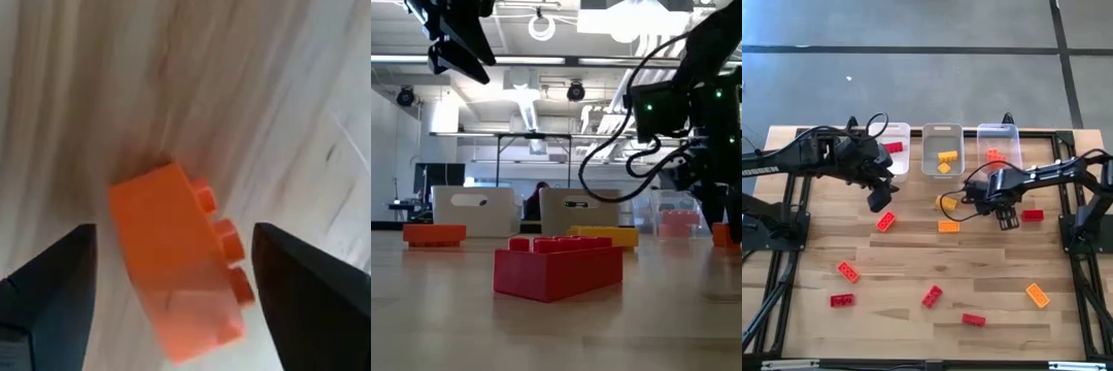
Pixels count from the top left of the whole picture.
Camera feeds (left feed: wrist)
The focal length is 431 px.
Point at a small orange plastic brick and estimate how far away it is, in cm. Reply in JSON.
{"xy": [178, 272], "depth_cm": 9.0}
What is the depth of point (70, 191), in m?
0.107
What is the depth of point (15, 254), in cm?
11.4
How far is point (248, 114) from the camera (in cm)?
10.7
